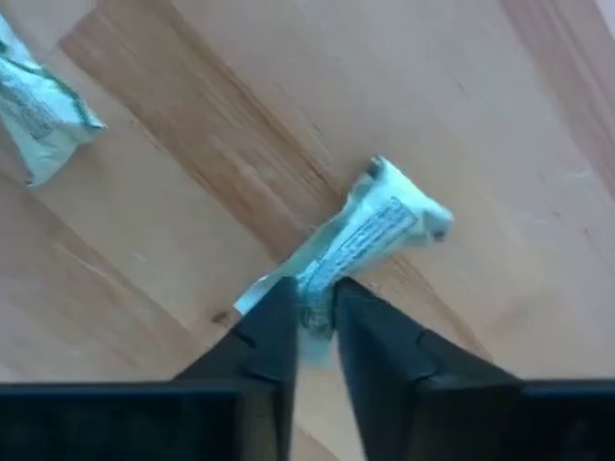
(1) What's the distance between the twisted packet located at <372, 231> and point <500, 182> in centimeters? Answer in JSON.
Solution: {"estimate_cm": 4.0}
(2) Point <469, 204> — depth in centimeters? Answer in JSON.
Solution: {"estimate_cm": 11.3}
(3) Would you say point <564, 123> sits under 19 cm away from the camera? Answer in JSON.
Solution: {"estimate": true}
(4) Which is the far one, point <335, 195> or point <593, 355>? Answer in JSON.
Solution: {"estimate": "point <593, 355>"}
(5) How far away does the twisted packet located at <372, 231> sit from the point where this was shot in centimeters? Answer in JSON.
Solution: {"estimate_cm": 10.0}
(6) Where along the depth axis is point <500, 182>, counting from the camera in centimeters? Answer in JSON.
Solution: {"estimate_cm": 11.2}
